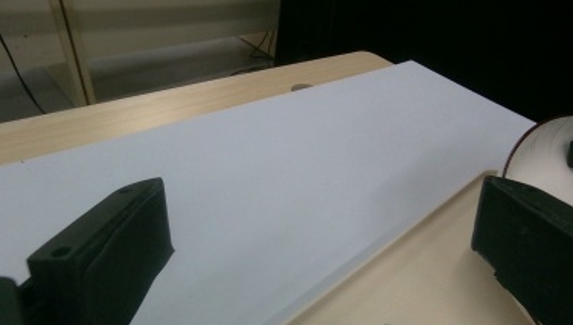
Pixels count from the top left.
camera depth of the point at x=3, y=150 = 12in
excess range of the point at x=73, y=112 relative to the point at x=288, y=301 = 6in
depth to the point at x=381, y=156 = 15in
the point at x=511, y=205 camera depth = 3in
range the point at x=179, y=141 to the point at x=511, y=205 = 12in
the point at x=179, y=141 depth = 13in
the point at x=240, y=275 z-depth = 9in
